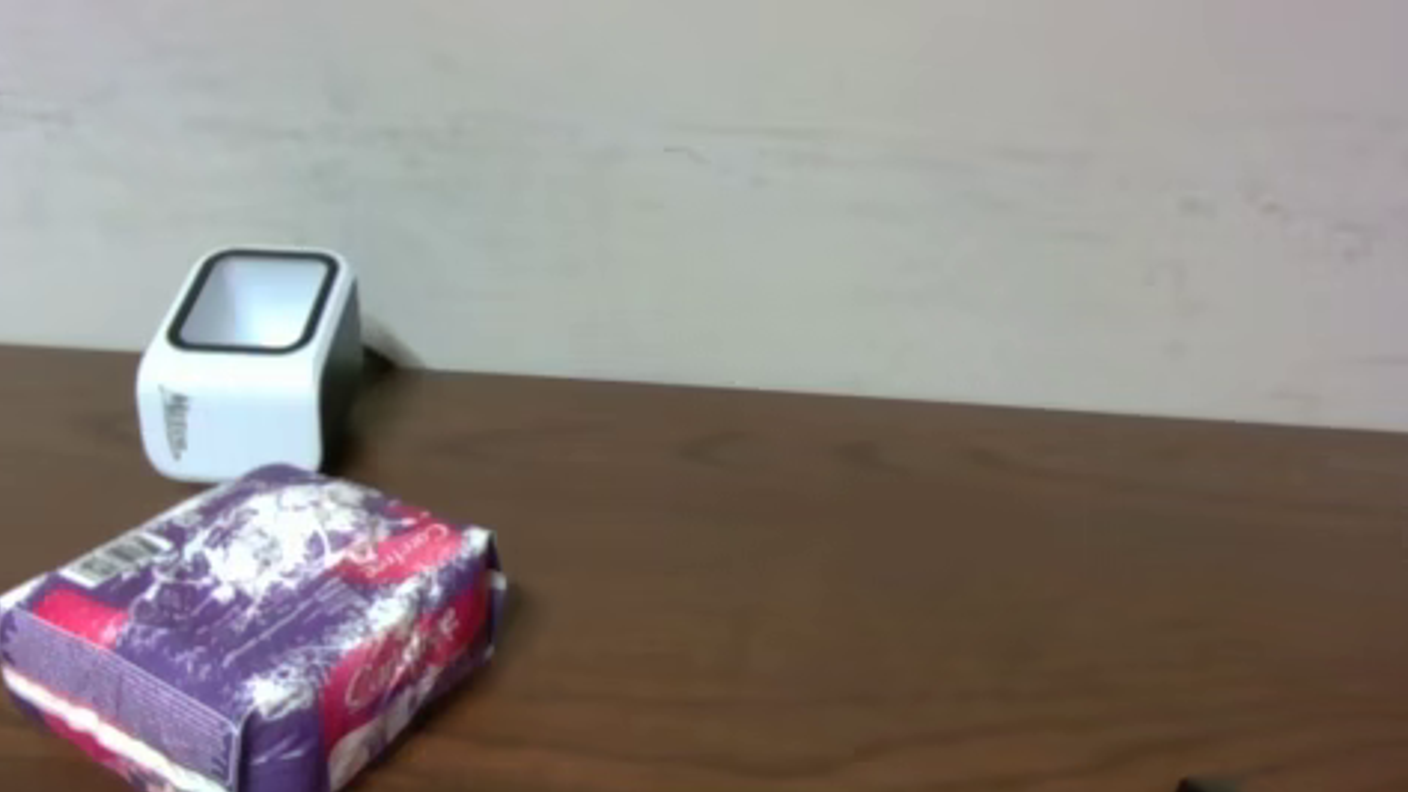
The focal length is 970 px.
distance the white barcode scanner at (x=251, y=361) and the purple snack pack at (x=242, y=641)
Answer in inches. Digits only.
Answer: 8.4
Tell me how wide the purple snack pack is. Answer in inches. Digits only.
Answer: 4.9
Next: the white barcode scanner or the purple snack pack, which is closer to the camera?
Answer: purple snack pack
